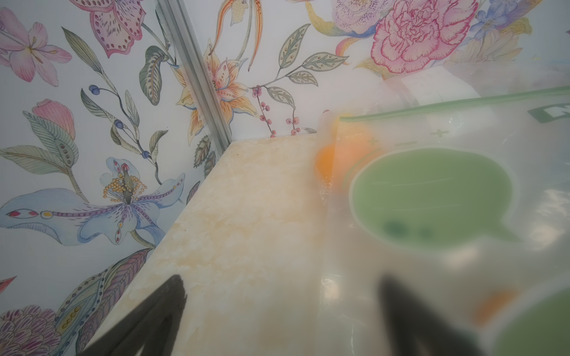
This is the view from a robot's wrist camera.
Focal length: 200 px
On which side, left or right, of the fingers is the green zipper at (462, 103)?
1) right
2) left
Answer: 1
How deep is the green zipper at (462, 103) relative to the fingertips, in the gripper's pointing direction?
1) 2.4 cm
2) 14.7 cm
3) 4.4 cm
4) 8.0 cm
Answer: 2
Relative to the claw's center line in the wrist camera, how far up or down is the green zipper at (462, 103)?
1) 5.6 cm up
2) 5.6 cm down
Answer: 1
